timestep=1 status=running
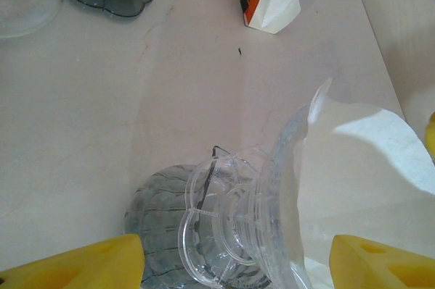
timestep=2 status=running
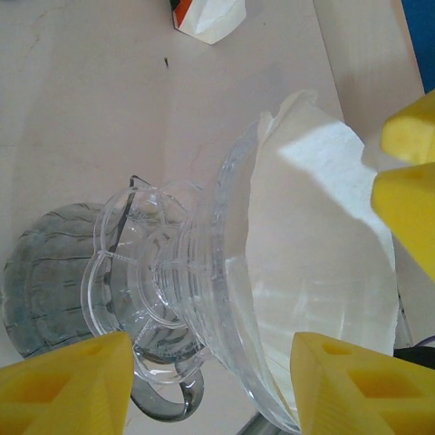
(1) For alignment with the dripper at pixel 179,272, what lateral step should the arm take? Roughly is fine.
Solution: 0.01 meters left
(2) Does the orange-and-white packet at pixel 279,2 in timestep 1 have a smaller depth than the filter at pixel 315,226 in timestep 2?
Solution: No
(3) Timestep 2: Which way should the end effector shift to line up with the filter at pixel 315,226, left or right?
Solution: Right
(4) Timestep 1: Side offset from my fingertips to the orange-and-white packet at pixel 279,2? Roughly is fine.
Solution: 0.06 meters right
